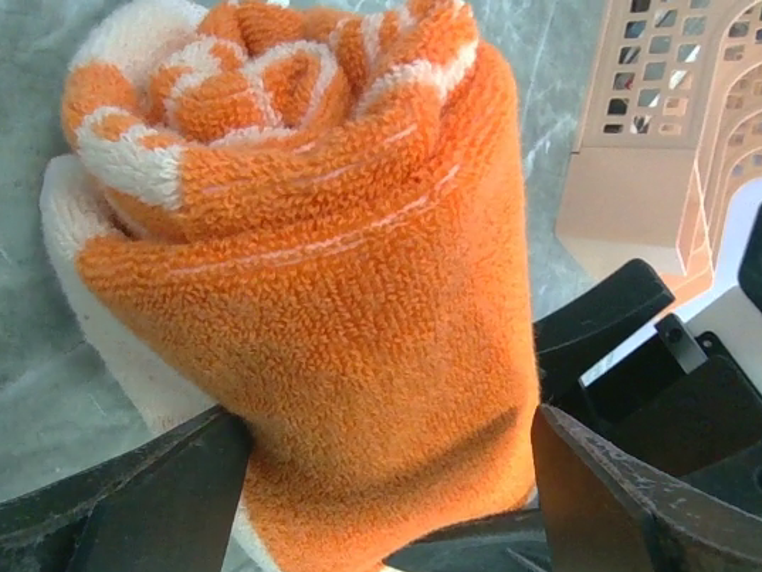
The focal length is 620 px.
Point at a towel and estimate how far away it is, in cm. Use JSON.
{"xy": [283, 192], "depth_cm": 10.7}
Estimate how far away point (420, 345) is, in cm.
13.1
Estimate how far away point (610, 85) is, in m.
0.457
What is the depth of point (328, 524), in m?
0.159
